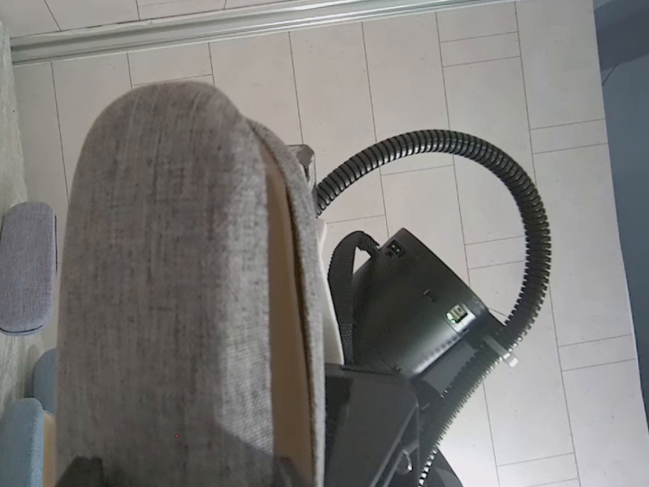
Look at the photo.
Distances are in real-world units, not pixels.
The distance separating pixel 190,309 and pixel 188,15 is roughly 68 cm.
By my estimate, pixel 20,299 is 41 cm from the camera.
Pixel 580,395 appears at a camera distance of 90 cm.
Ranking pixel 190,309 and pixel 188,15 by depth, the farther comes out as pixel 188,15.
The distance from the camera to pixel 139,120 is 9 cm.
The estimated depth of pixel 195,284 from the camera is 8 cm.
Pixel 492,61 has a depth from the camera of 81 cm.
